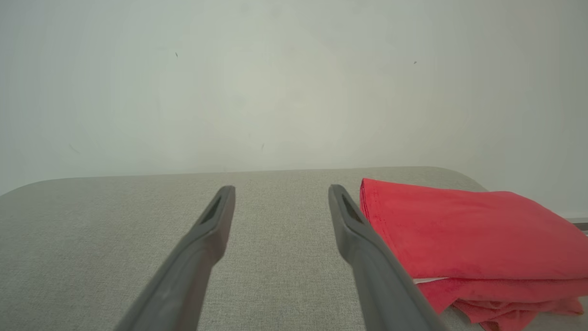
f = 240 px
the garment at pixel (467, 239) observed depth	8.5 inches
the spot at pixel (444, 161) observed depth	23.5 inches
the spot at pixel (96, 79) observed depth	21.9 inches
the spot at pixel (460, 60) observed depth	19.4 inches
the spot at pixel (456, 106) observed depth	21.2 inches
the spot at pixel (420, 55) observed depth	19.4 inches
